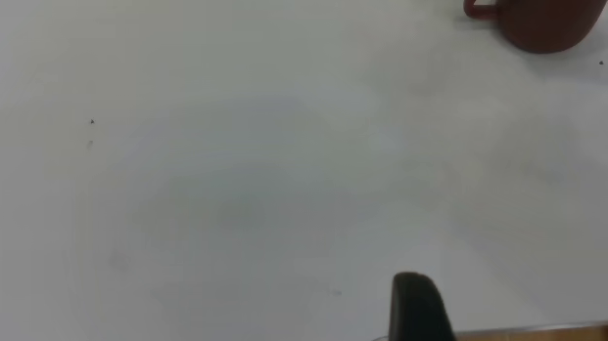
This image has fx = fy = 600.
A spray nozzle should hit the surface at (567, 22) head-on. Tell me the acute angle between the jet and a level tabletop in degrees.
Roughly 2 deg
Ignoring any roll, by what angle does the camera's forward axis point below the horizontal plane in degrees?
Roughly 64 deg
